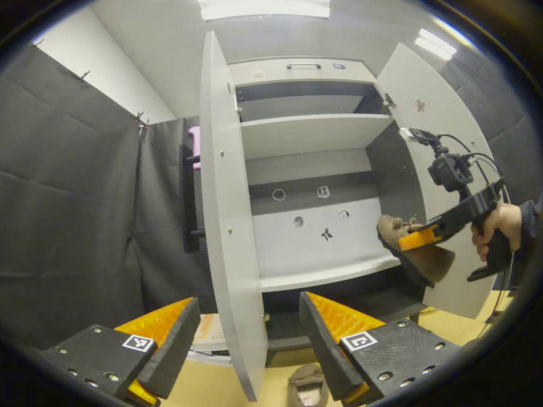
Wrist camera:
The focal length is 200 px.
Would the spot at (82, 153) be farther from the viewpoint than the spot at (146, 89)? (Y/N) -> N
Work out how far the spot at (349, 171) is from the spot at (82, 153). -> 126.1 cm
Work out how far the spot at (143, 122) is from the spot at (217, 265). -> 162.2 cm
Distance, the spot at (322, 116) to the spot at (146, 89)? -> 284.3 cm
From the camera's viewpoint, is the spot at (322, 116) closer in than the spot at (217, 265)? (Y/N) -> N
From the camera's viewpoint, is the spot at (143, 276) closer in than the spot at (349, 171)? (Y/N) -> N
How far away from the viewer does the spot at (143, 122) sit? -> 120.9 cm
